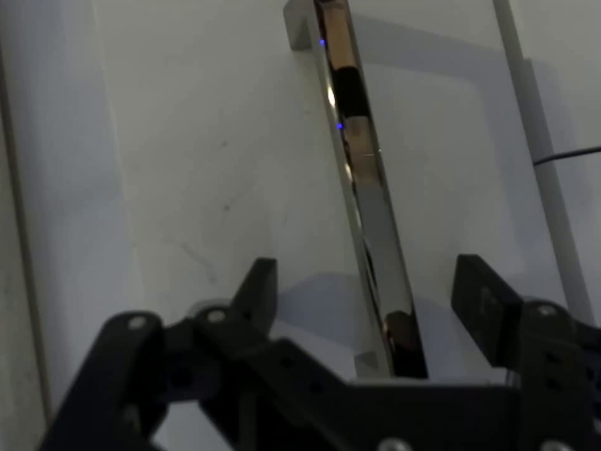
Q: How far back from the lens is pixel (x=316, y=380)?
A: 88 mm.
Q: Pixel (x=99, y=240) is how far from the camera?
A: 168 mm.
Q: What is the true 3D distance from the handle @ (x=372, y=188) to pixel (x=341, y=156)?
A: 14 mm.
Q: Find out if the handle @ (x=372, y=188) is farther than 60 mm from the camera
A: Yes.
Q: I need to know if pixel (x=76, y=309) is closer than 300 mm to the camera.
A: Yes.
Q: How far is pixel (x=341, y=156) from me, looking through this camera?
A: 142 mm.
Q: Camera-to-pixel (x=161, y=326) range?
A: 110 mm.
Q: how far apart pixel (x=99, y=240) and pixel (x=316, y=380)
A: 114 mm.
